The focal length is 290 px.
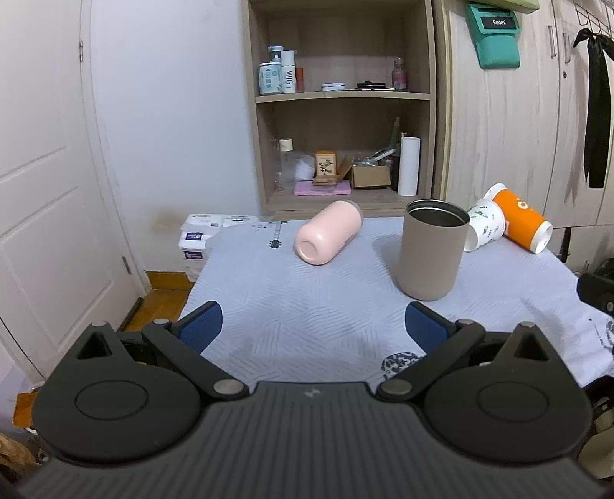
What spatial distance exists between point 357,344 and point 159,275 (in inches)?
57.01

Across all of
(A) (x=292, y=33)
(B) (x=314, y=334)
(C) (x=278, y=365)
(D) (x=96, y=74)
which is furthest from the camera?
(D) (x=96, y=74)

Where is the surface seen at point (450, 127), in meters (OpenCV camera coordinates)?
(0.347, -0.275, 0.614)

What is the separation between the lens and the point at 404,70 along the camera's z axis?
0.804 metres

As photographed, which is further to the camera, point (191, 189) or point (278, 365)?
point (191, 189)

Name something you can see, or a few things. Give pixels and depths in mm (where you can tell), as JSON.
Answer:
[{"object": "tan cup", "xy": [432, 251], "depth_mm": 283}, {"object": "grey-white cloth", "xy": [299, 307], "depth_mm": 321}, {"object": "pink cup", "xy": [328, 237], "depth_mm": 375}, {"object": "white door", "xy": [46, 173]}]

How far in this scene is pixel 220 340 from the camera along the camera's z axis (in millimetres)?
276

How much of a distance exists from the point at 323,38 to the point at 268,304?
2.915 feet

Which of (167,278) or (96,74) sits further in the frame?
(167,278)

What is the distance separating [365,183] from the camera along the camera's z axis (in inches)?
33.98

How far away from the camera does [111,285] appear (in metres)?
1.150

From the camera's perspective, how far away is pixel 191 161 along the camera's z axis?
1.113 metres

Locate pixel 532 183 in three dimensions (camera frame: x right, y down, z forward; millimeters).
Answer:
(653, -162, 646)

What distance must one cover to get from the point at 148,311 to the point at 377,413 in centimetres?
158.1

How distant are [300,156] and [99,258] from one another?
3.373 ft

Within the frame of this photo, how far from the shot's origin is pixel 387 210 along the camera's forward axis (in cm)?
77.2

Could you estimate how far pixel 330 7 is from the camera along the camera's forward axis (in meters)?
0.652

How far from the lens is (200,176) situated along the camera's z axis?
3.761 feet
